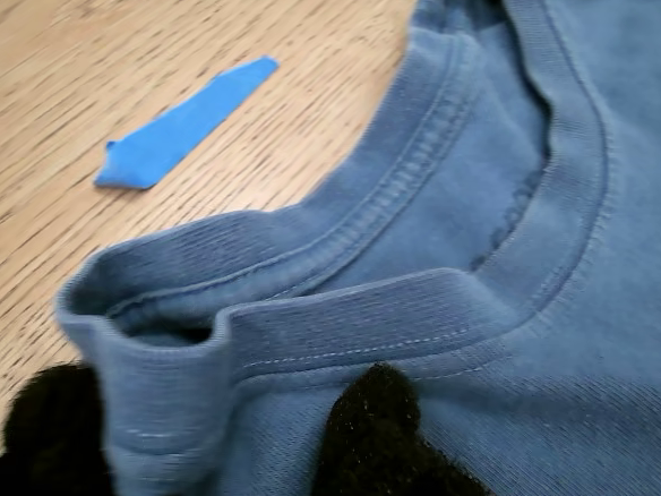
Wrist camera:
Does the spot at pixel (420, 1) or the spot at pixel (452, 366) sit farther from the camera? the spot at pixel (420, 1)
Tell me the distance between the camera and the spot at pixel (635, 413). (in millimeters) 79 mm
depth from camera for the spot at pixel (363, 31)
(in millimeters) 133 mm
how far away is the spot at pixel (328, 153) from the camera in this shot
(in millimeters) 112 mm
